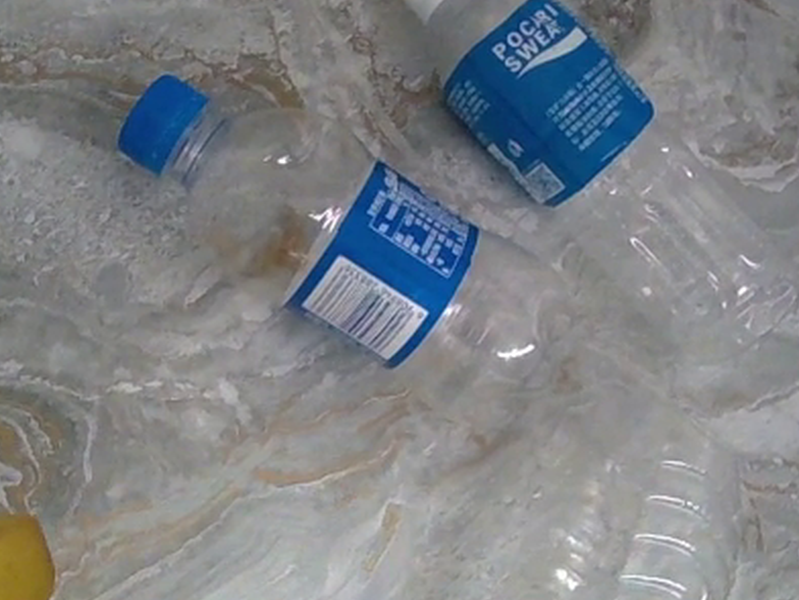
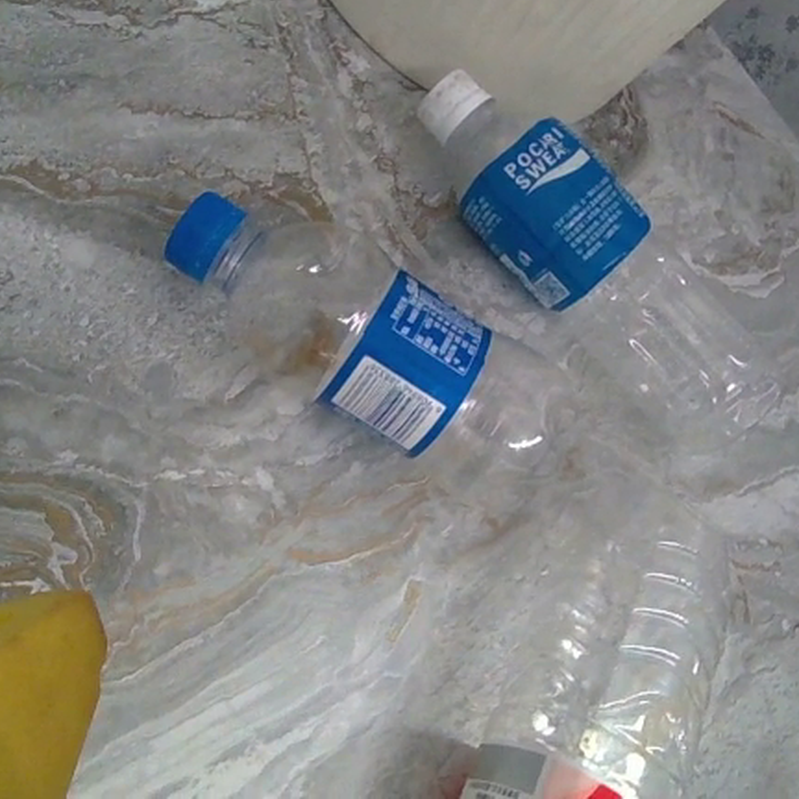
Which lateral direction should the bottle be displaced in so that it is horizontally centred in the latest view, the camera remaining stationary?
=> Left
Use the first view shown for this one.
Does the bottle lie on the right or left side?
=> Right
